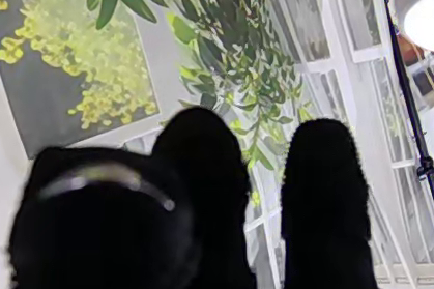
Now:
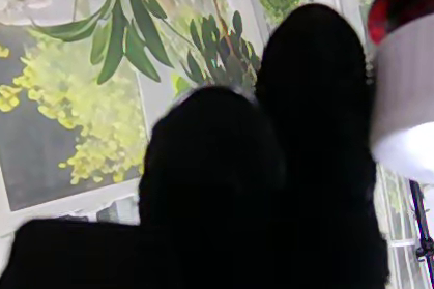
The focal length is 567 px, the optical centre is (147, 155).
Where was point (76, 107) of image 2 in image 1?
[78, 53]
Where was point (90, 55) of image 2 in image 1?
[86, 1]
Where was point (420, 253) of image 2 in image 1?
[420, 172]
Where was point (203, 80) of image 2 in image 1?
[197, 20]
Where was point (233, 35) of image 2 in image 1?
out of view
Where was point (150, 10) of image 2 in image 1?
out of view
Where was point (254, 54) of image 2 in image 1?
out of view
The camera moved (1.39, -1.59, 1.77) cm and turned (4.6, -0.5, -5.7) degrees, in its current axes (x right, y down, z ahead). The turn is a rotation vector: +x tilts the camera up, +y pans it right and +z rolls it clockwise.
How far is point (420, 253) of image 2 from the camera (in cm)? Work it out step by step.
In image 1: (420, 172)
Lens distortion: small
Without the rotation = (420, 172) rotated by (-4.6, 0.5, 5.7) degrees = (423, 246)
Disparity in y = 246 − 253 = -7 px, too small to triangulate
Estimated depth ≈ 132.0 cm
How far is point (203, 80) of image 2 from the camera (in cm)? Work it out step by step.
In image 1: (197, 20)
Lens distortion: small
Without the rotation = (197, 20) rotated by (-4.6, 0.5, 5.7) degrees = (212, 73)
Disparity in x = 212 − 203 = 9 px, too small to triangulate
Estimated depth ≈ 76.9 cm
